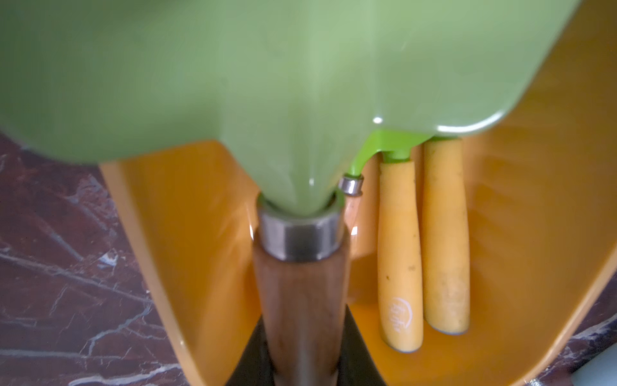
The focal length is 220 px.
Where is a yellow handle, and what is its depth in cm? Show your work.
Location: (399, 261)
Edge pixels: (396, 163), (402, 351)
Size in pixels = √((402 - 396)² + (351 - 163)²) = 188 px
True size ≈ 10.0 cm
Distance = focal length · true size / size in pixels = 220 · 10.0 / 188 = 11.7 cm
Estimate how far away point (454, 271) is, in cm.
11.6
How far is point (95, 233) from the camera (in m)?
0.137
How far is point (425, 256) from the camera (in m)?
0.120
